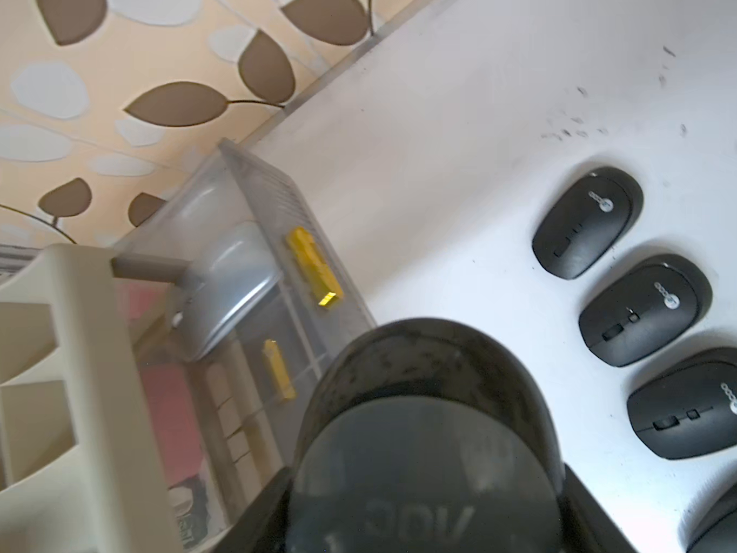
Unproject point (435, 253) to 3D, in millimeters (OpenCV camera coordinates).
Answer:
(72, -23, 375)

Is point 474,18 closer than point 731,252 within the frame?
No

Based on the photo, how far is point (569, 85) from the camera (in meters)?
0.322

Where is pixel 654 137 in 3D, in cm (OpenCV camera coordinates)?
(24.2, -11.0, 28.0)

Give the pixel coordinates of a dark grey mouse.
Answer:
[422,442]

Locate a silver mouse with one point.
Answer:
(226,290)

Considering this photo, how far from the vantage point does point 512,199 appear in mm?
338

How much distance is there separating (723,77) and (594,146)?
0.101 meters

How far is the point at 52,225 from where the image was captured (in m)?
0.618

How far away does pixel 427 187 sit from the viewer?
38.8cm

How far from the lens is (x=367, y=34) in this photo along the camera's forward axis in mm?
468

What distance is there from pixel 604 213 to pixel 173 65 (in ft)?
1.547

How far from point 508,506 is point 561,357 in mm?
283

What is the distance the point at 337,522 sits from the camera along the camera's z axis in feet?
0.211

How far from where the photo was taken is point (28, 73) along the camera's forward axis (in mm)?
417

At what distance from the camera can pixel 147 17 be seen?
39.4cm

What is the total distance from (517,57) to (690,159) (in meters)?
0.182

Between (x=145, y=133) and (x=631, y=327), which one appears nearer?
(x=631, y=327)

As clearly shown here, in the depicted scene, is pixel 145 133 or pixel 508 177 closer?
pixel 508 177
